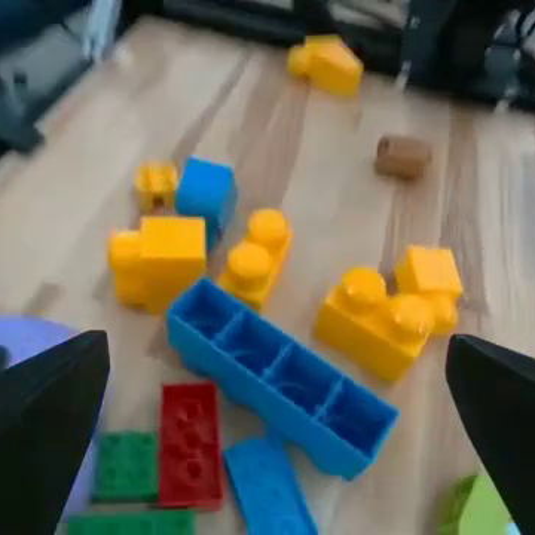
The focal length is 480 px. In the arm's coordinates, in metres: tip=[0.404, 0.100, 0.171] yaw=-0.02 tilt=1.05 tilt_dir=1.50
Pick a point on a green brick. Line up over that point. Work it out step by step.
Green brick: pixel (127, 468)
Spot straight below the gripper: (223, 525)
Offset right in the picture ≈ -0.052 m
Offset up in the picture ≈ 0.022 m
Picture right, in the arm's axes = (cos(yaw), sin(yaw)) = (cos(-0.02), sin(-0.02)) = (1.000, -0.020)
Picture up, in the arm's axes = (-sin(yaw), cos(yaw)) = (0.020, 1.000)
Move = offset right · picture right + offset up · picture up = -0.052 · (1.000, -0.020) + 0.022 · (0.020, 1.000) = (-0.052, 0.023) m
New position = tip + move = (0.404, 0.100) + (-0.052, 0.023) = (0.352, 0.123) m
Distance to move = √((-0.052)² + 0.023²) = 0.057 m
Lined up before the move (within 0.02 m)? 0.057 ≥ 0.02, so no
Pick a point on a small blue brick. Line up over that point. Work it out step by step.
Small blue brick: pixel (269, 495)
Spot straight below the gripper: (223, 525)
Offset right in the picture ≈ 0.023 m
Offset up in the picture ≈ 0.012 m
Picture right, in the arm's axes = (cos(yaw), sin(yaw)) = (cos(-0.02), sin(-0.02)) = (1.000, -0.020)
Picture up, in the arm's axes = (-sin(yaw), cos(yaw)) = (0.020, 1.000)
Move = offset right · picture right + offset up · picture up = 0.023 · (1.000, -0.020) + 0.012 · (0.020, 1.000) = (0.023, 0.012) m
New position = tip + move = (0.404, 0.100) + (0.023, 0.012) = (0.427, 0.112) m
Distance to move = √(0.023² + 0.012²) = 0.026 m
Lined up before the move (within 0.02 m)? 0.026 ≥ 0.02, so no
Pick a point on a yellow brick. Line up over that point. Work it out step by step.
Yellow brick: pixel (256, 257)
Spot straight below the gripper: (223, 525)
Offset right in the picture ≈ 0.013 m
Offset up in the picture ≈ 0.138 m
Picture right, in the arm's axes = (cos(yaw), sin(yaw)) = (cos(-0.02), sin(-0.02)) = (1.000, -0.020)
Picture up, in the arm's axes = (-sin(yaw), cos(yaw)) = (0.020, 1.000)
Move = offset right · picture right + offset up · picture up = 0.013 · (1.000, -0.020) + 0.138 · (0.020, 1.000) = (0.016, 0.138) m
New position = tip + move = (0.404, 0.100) + (0.016, 0.138) = (0.420, 0.238) m
Distance to move = √(0.016² + 0.138²) = 0.139 m
Lined up before the move (within 0.02 m)? 0.139 ≥ 0.02, so no
